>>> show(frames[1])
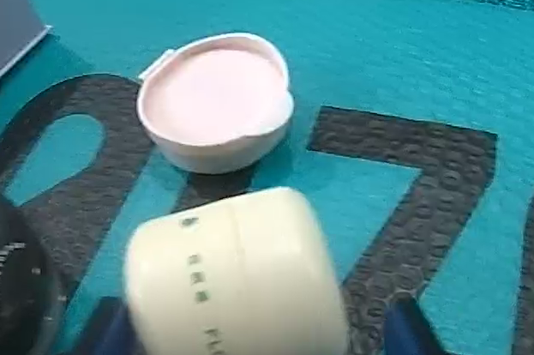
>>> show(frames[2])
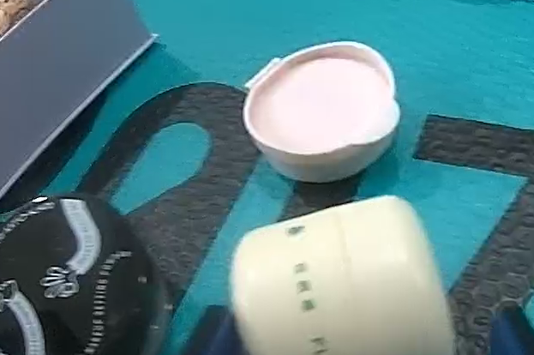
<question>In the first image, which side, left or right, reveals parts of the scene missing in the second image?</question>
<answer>right</answer>
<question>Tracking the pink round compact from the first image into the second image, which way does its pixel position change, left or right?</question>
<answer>right</answer>
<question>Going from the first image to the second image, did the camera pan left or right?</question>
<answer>left</answer>
